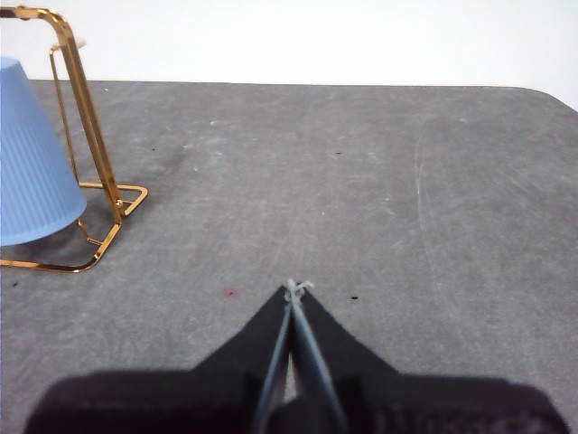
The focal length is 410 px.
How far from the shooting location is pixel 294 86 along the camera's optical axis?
0.706 meters

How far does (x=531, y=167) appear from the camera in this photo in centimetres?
46.2

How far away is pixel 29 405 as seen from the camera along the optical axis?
0.220 meters

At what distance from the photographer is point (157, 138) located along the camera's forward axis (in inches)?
20.15

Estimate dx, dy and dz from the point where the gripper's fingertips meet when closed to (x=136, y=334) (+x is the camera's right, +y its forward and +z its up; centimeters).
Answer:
(-10.1, 12.7, -5.0)

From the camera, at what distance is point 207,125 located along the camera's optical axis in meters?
0.552

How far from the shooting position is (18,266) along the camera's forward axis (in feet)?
1.022

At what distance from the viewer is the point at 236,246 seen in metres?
0.337

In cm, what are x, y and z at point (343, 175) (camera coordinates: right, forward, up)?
(5.1, 44.0, 4.3)

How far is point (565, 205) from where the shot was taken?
0.397 m

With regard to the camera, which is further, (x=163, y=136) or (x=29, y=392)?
(x=163, y=136)

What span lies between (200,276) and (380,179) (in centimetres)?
22.3

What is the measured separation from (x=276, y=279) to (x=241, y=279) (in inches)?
1.04

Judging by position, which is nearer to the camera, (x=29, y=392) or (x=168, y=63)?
(x=29, y=392)

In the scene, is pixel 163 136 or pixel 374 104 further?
pixel 374 104

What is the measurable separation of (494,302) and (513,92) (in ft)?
1.770

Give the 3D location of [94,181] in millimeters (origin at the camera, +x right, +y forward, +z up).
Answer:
(-209, 423, 36)

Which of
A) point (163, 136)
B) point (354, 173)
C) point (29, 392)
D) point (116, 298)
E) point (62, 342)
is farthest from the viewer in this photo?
point (163, 136)

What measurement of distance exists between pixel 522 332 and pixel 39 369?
0.300 m

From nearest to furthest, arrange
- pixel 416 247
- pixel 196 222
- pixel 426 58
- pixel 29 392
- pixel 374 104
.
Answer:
pixel 29 392, pixel 416 247, pixel 196 222, pixel 374 104, pixel 426 58

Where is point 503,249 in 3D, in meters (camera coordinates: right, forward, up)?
(0.172, 0.339, -0.028)

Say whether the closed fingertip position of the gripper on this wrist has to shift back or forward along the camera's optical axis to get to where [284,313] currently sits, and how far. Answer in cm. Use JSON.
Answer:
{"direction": "back", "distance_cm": 2.8}

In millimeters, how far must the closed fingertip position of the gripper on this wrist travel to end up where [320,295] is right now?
163

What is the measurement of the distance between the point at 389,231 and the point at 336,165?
0.130 m

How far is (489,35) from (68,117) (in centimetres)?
66.4

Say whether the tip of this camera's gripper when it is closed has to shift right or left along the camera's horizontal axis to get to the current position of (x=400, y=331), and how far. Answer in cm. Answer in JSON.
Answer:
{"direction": "right", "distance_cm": 6.8}

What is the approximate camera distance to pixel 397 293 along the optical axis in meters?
0.295
